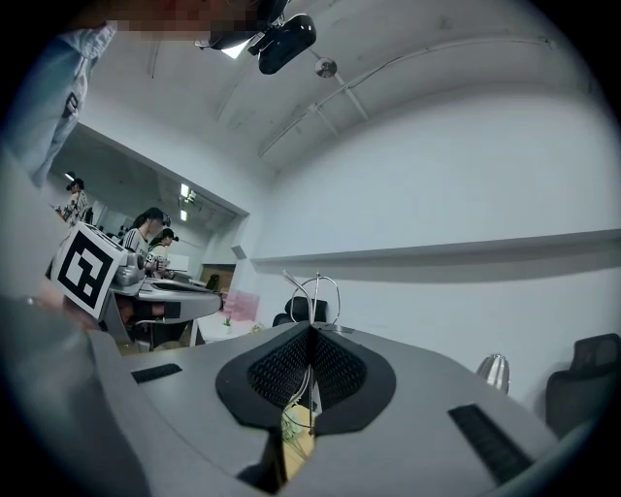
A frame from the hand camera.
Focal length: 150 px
Operator: How far does the camera sit from the surface at column 412, row 200?
Robot: About 0.701 meters from the camera.
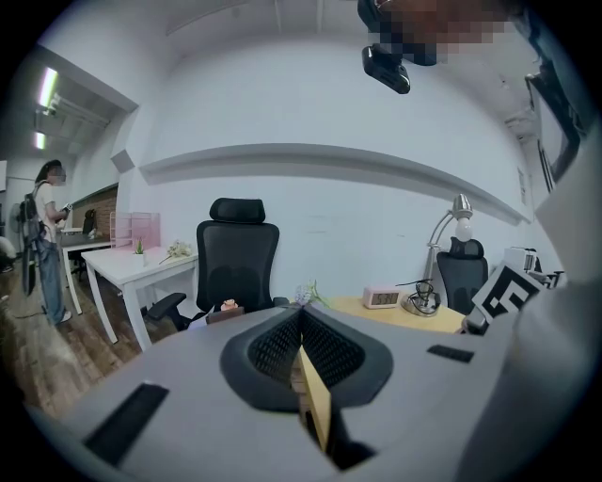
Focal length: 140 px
Operator: How far does the camera sit from the surface at column 177, row 192?
Robot: About 0.914 meters from the camera.
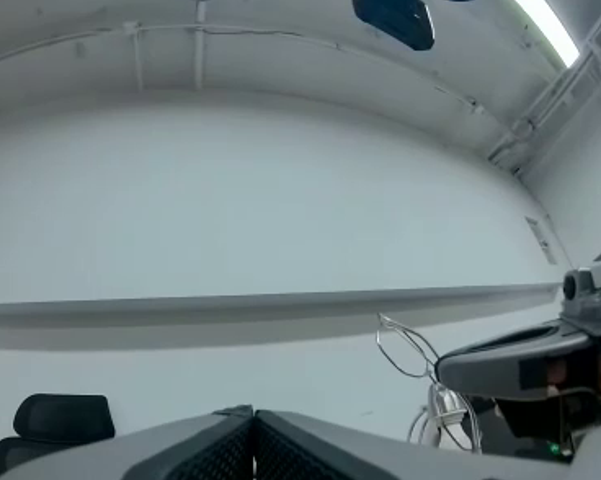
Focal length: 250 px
Operator: How far does the camera sit from the surface at column 244, row 115?
Robot: About 1.526 meters from the camera.
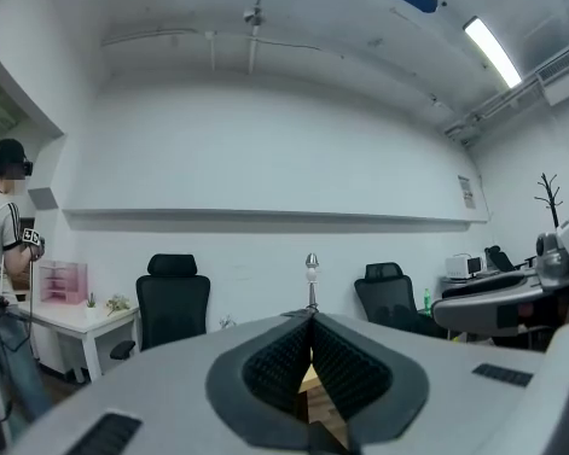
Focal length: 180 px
Operator: How far does the camera sit from the surface at column 332, row 171?
Robot: About 1.569 meters from the camera.
